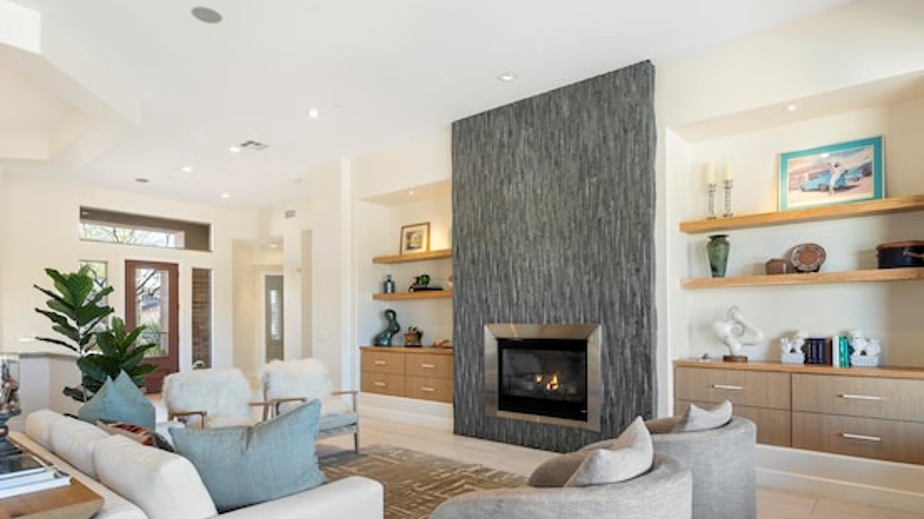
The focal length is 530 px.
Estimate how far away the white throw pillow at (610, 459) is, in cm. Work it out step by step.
Edges: (564, 486), (650, 433)
Physical size ≈ 35.1 cm
Size in pixels = √((650 - 564)² + (486 - 433)²) = 101 px
Distance from the camera = focal length · physical size / size in pixels = 530 · 35.1 / 101 = 184.2 cm
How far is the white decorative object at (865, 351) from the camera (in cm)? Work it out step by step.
Edges: (858, 330), (858, 367)
Physical size ≈ 25.7 cm
Size in pixels = 367 - 330 = 37 px
Distance from the camera = focal length · physical size / size in pixels = 530 · 25.7 / 37 = 368.1 cm
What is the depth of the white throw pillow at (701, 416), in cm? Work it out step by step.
Edges: (675, 417), (733, 413)
Physical size ≈ 30.0 cm
Size in pixels = √((733 - 675)² + (417 - 413)²) = 58 px
Distance from the camera = focal length · physical size / size in pixels = 530 · 30.0 / 58 = 274.1 cm
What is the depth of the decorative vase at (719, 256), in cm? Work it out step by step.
Edges: (718, 234), (718, 277)
Physical size ≈ 35.3 cm
Size in pixels = 277 - 234 = 43 px
Distance from the camera = focal length · physical size / size in pixels = 530 · 35.3 / 43 = 435.1 cm
